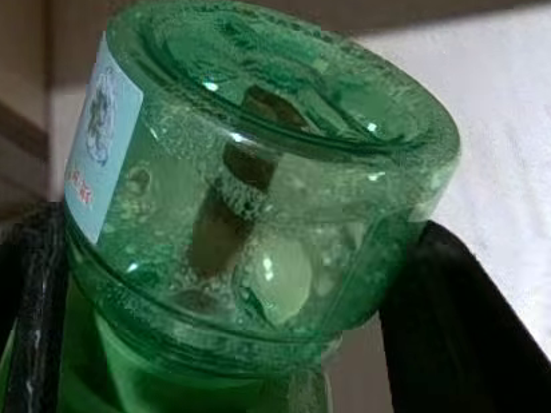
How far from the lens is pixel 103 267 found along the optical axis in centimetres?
9.0

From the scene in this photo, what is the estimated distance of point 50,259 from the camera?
0.09 meters

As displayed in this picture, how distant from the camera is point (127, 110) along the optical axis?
3.29 inches

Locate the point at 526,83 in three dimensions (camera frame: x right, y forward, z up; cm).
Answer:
(8.1, 30.8, 4.0)

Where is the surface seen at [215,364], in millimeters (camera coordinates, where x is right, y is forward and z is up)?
(-7, 91, -17)

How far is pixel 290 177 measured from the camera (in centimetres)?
8.1

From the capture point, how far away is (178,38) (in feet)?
0.30

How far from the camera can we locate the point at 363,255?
89mm

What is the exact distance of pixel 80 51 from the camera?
347 millimetres

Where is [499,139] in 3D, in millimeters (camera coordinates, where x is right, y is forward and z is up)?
(73, 305, 21)

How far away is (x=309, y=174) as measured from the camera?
0.08m

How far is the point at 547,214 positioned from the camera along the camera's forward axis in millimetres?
298
